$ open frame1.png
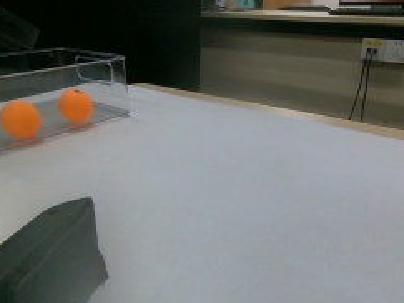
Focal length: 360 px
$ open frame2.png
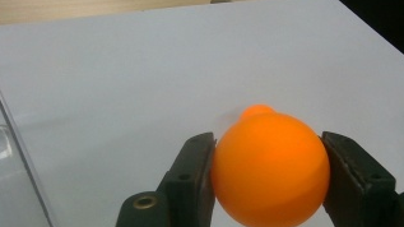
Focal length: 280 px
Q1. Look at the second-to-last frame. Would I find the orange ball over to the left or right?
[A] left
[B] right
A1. [A]

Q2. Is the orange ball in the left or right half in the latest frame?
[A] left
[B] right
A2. [B]

